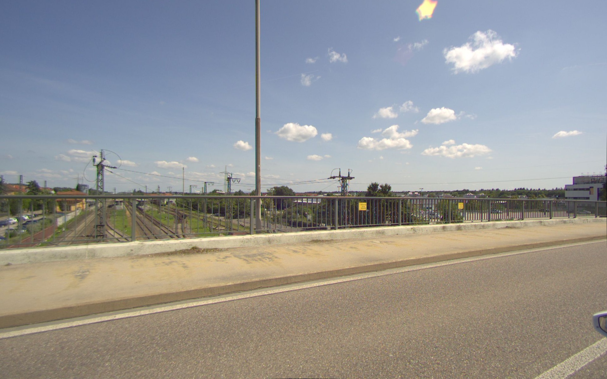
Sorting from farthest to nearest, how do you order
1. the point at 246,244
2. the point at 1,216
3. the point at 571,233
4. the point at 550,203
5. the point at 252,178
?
the point at 550,203
the point at 571,233
the point at 252,178
the point at 246,244
the point at 1,216

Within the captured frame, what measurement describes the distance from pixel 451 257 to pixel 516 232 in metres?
5.01

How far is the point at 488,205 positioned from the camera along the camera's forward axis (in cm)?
1265

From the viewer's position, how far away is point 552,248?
27.7 feet

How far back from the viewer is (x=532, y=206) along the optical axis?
14.5 m

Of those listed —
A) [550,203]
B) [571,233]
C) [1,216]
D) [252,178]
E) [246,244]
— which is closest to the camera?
[1,216]

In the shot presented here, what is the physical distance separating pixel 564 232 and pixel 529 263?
5900mm

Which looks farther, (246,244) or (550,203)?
(550,203)

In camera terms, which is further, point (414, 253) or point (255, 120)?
point (255, 120)

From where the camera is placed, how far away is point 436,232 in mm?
9836

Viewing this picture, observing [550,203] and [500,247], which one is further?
[550,203]

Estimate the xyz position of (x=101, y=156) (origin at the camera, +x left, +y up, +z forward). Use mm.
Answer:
(13747, 2289, 20974)

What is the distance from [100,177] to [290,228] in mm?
18288

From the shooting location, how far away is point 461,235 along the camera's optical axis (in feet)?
30.5

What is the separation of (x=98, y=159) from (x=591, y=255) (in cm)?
2411

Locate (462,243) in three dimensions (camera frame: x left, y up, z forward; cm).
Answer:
(-396, -126, 786)

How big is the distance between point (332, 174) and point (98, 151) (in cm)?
1928

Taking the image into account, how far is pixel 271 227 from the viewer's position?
7.80 meters

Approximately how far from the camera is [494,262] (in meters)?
6.47

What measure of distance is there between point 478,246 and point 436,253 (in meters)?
1.65

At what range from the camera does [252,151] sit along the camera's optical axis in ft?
25.9

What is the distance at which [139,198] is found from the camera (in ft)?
20.8

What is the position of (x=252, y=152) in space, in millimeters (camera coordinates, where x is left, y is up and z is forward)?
(1341, 956, 7885)
